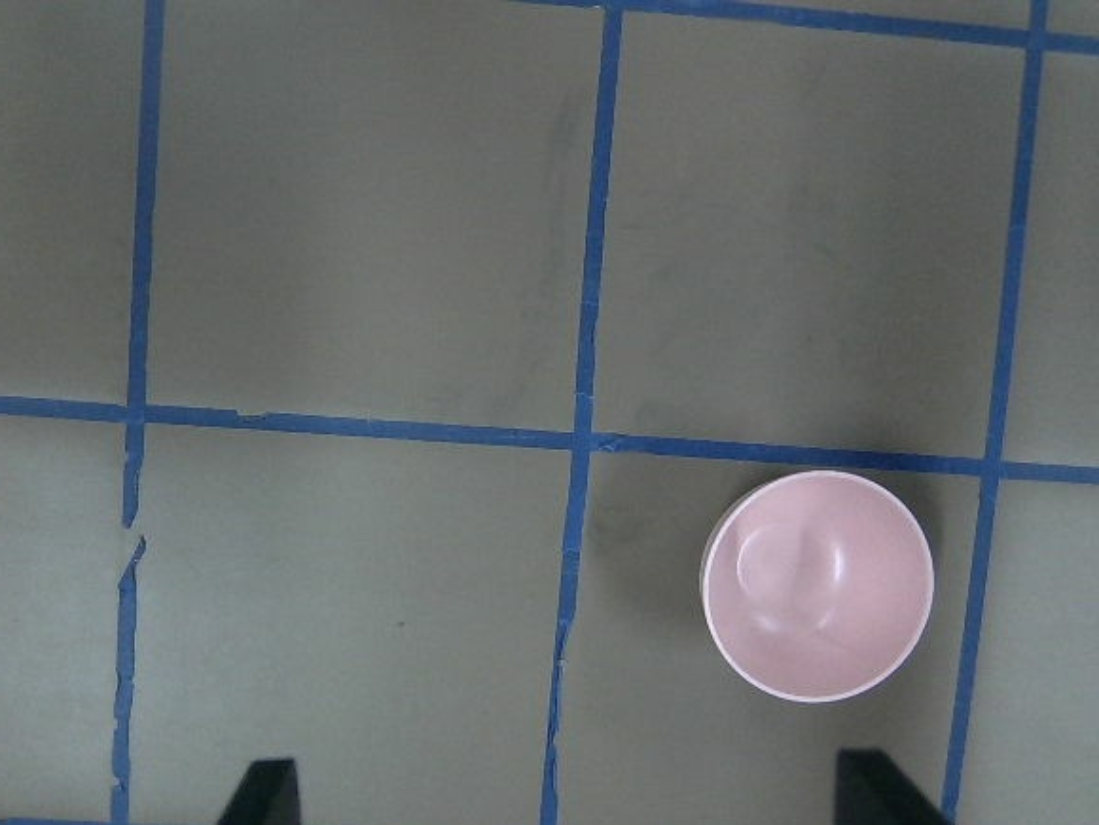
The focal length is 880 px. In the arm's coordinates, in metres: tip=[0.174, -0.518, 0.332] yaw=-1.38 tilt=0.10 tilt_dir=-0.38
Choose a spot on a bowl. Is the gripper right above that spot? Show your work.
Bowl: pixel (819, 569)
Where the gripper would land: (492, 549)
Error right in the image: about 0.184 m
Error up in the image: about -0.016 m
Image right, in the arm's axes = (cos(yaw), sin(yaw)) = (cos(-1.38), sin(-1.38)) = (0.190, -0.982)
Image up, in the arm's axes = (-sin(yaw), cos(yaw)) = (0.982, 0.190)
Move = error right * image right + error up * image up = 0.184 * (0.190, -0.982) + (-0.016) * (0.982, 0.190) = (0.019, -0.184) m
New position = tip + move = (0.174, -0.518) + (0.019, -0.184) = (0.193, -0.702) m
Length of the move = sqrt(0.019^2 + (-0.184)^2) = 0.185 m
Lined up (within 0.02 m)? 0.185 >= 0.02, so no
